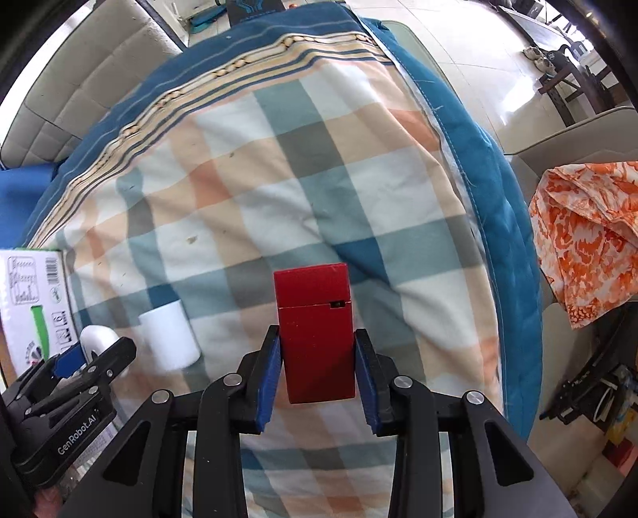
[request] Would you say the red box is wider than 17 millimetres?
[reply] yes
[request] Camera distance of the red box in millimetres? A rough figure will do.
[reply] 106
